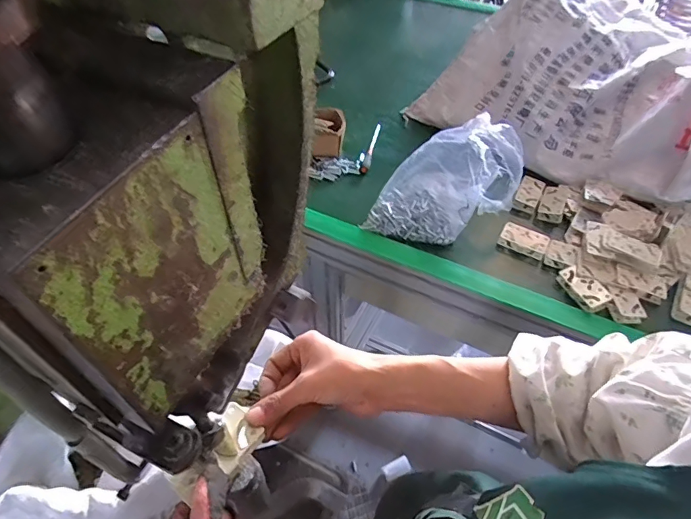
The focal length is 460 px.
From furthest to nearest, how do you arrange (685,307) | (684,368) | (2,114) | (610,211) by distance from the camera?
(610,211)
(685,307)
(684,368)
(2,114)

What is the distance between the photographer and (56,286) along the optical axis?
0.430ft

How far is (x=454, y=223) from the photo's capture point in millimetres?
793

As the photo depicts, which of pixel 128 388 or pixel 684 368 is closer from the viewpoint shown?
pixel 128 388

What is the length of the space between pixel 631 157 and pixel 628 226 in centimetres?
15.7

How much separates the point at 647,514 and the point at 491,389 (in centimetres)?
16.8

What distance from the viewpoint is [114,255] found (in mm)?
148

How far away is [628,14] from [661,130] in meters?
0.40

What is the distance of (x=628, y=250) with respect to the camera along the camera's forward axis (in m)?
0.73

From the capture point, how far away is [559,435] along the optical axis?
0.36 meters

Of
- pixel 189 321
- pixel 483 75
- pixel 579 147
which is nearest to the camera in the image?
pixel 189 321

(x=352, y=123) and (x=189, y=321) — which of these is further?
(x=352, y=123)

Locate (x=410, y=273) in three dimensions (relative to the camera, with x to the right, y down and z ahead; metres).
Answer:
(0.112, 0.024, 0.782)

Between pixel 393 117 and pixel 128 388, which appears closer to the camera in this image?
pixel 128 388

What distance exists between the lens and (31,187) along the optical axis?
13.5 centimetres

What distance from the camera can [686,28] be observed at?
184.3 cm

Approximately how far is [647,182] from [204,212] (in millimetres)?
913

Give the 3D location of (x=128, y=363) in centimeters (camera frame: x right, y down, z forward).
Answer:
(-8.2, 3.9, 17.3)

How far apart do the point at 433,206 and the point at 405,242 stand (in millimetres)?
87

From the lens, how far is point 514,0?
3.384ft

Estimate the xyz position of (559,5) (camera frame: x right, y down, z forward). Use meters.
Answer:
(0.443, -0.525, 0.943)

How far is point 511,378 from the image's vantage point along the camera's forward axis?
0.38m

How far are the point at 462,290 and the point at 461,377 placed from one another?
0.38 meters
